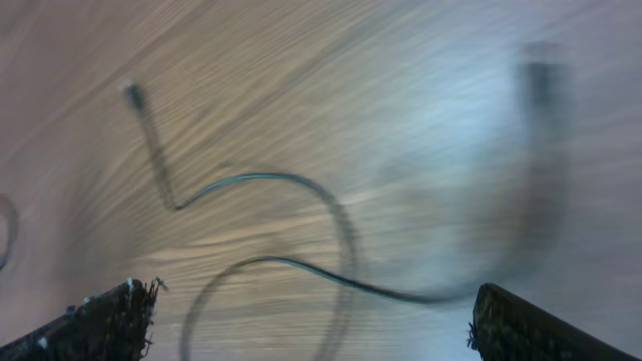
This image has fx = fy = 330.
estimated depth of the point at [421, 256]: 23.3 centimetres
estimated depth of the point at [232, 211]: 30.9 centimetres
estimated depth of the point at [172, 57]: 32.9 centimetres
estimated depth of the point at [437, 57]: 21.7 centimetres
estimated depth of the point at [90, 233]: 42.3 centimetres
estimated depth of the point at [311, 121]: 26.4 centimetres
